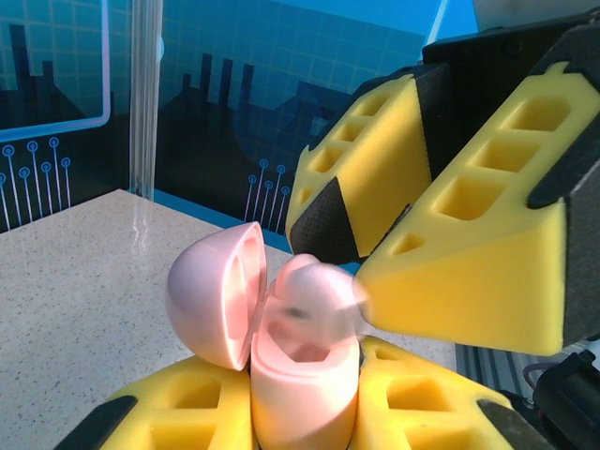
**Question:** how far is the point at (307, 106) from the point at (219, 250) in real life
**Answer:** Around 0.625 m.

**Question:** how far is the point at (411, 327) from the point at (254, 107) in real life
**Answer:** Around 0.665 m.

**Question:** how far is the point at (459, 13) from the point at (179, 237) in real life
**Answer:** Around 0.576 m.

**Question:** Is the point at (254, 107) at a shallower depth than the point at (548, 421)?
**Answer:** No.

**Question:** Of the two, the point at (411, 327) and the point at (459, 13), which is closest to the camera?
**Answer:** The point at (411, 327).

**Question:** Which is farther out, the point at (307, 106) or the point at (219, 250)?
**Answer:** The point at (307, 106).

